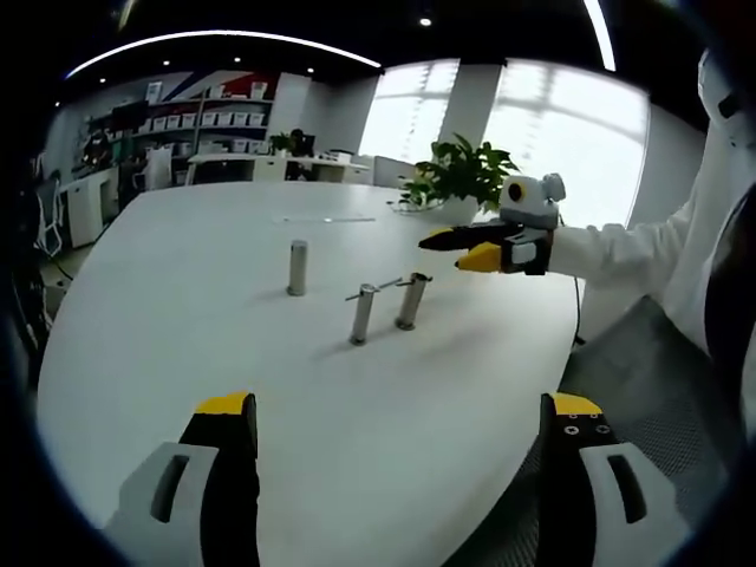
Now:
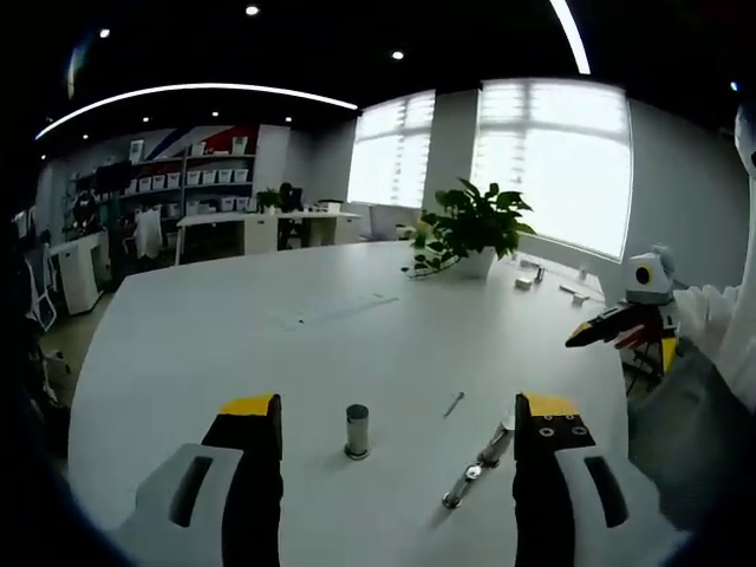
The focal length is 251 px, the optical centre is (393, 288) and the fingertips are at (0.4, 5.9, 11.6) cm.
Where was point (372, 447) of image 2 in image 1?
[309, 290]
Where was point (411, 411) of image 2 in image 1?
[352, 280]
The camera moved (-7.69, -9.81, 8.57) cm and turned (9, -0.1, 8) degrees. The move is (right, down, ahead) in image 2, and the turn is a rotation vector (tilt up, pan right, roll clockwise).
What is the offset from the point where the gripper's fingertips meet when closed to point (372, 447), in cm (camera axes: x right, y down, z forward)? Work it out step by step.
Same point in image 1: (309, 290)
Lens distortion: too large to triangulate
Estimated depth ≈ 22.4 cm
Right of the camera ≈ -2.2 cm
Down from the camera ≈ 16.7 cm
From the fingertips = (right, down, depth) - fingertips = (-2.2, 16.7, 22.4) - (0.4, 5.9, 11.6) = (-2.6, 10.8, 10.8) cm
If I closed now, would that point be between the fingertips? no
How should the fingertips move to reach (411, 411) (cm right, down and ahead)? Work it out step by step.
Same point in image 1: (352, 280)
Lens distortion: too large to triangulate
Estimated depth ≈ 28.1 cm
Right of the camera ≈ 2.2 cm
Down from the camera ≈ 15.2 cm
From the fingertips = (right, down, depth) - fingertips = (2.2, 15.2, 28.1) - (0.4, 5.9, 11.6) = (1.8, 9.3, 16.5) cm
If I closed now, would that point be between the fingertips? no
